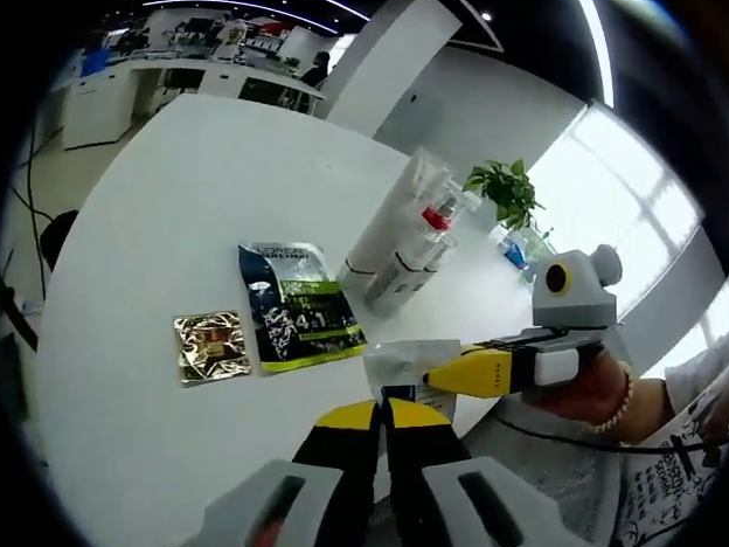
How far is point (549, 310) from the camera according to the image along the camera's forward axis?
16.1cm

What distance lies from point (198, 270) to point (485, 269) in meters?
0.675

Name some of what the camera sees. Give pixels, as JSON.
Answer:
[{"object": "clear sachet", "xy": [404, 369]}]

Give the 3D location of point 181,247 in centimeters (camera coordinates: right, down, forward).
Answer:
(-20.2, -3.2, 21.6)

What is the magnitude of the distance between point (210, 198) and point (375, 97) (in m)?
2.675

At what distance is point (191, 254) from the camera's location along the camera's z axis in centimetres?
21.9

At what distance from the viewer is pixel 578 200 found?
1.594 metres

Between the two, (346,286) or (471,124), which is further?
(471,124)

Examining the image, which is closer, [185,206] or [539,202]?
[185,206]

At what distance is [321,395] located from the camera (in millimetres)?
197

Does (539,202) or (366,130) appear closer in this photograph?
(539,202)

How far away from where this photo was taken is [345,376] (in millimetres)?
222

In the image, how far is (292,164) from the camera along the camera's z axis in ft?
1.557

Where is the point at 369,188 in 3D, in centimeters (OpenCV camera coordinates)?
(1.1, -20.8, 58.3)

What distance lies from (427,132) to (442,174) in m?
3.069

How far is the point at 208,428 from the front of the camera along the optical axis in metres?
0.129

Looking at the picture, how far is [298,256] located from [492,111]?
2963 mm

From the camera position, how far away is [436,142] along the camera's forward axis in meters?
2.623
